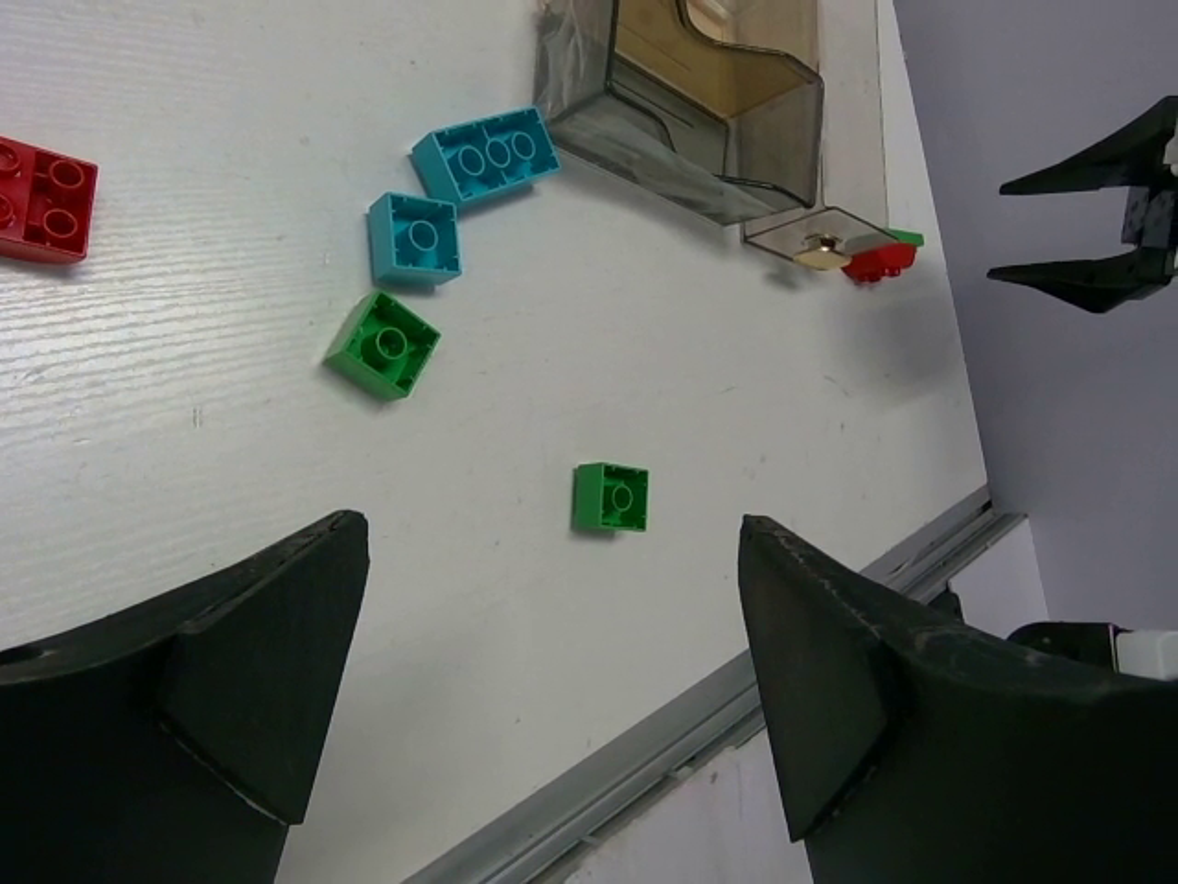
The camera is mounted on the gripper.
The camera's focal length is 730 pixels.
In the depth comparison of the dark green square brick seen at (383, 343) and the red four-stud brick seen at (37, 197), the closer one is the red four-stud brick.
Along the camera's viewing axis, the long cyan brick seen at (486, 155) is thirty-two centimetres out.
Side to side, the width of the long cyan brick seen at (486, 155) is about three centimetres.
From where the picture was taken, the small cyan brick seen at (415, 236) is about thirty-one centimetres away.
